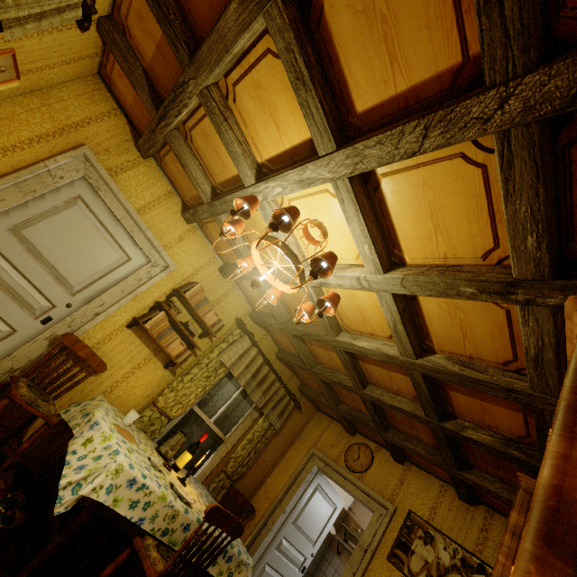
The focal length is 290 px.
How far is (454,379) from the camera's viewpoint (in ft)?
6.94

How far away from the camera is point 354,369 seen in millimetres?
3188

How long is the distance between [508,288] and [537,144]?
67 cm

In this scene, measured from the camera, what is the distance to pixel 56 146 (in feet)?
9.30

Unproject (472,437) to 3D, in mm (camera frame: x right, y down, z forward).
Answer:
(1560, 1263, 2441)

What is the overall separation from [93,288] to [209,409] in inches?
87.3

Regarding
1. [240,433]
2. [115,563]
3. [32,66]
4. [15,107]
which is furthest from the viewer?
[240,433]

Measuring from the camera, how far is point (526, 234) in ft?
4.05

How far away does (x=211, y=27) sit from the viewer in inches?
69.5

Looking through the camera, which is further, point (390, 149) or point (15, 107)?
point (15, 107)

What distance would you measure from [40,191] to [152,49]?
67.6 inches

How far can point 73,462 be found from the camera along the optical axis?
6.92 ft

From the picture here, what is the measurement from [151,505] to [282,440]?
2989 millimetres

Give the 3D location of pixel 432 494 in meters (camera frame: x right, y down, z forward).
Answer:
(1.79, 2.57, 3.59)

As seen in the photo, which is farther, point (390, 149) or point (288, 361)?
point (288, 361)

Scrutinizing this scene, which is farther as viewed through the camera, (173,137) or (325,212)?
(173,137)

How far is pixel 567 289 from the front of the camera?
1.25 meters

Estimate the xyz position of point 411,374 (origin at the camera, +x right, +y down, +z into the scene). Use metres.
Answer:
(1.05, 0.74, 2.47)

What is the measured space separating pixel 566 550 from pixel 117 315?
3.68 m

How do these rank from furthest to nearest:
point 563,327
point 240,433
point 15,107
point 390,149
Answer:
point 240,433
point 15,107
point 563,327
point 390,149

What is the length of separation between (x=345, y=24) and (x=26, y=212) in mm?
3174

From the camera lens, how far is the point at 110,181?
10.1 ft

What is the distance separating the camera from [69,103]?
9.43ft
